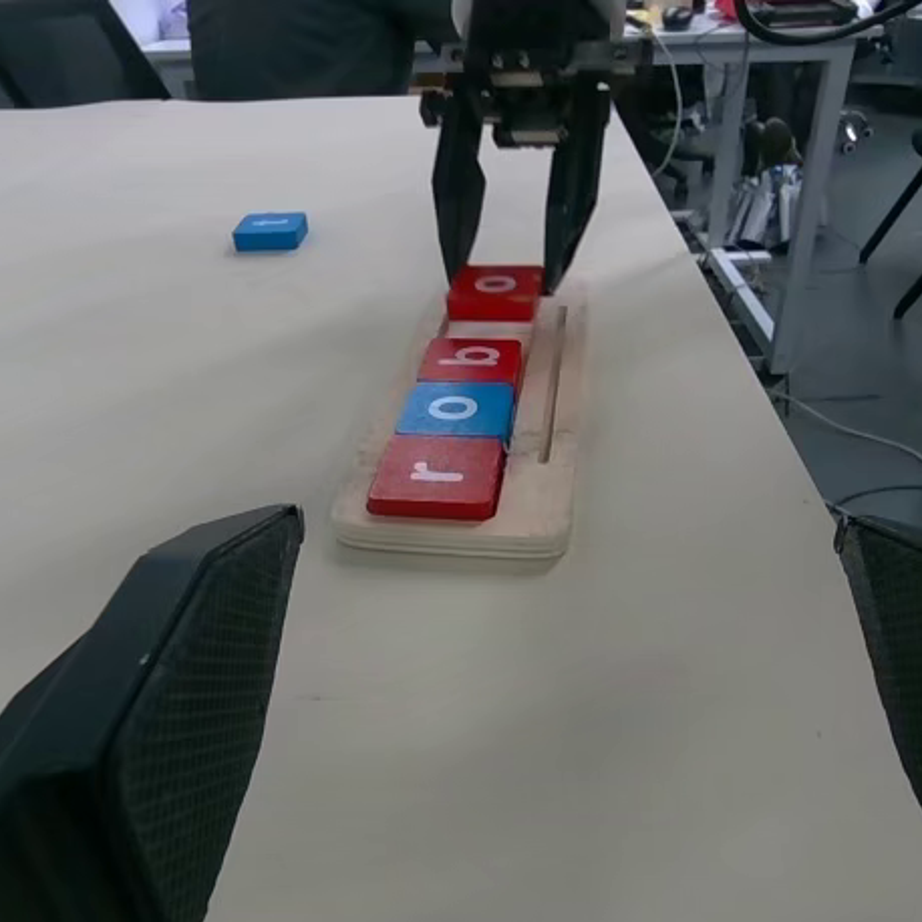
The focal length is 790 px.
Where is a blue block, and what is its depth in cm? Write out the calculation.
Location: (439, 407)
Edges: (405, 405), (511, 413)
Size in pixels = sqrt((511 - 405)^2 + (413 - 405)^2) = 106 px
Actual size: about 3.1 cm
Distance from the camera = focal length * actual size / size in pixels = 790 * 3.1 / 106 = 23.1 cm
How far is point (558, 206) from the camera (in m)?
0.276
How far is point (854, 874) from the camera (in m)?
0.111
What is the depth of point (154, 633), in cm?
6.5
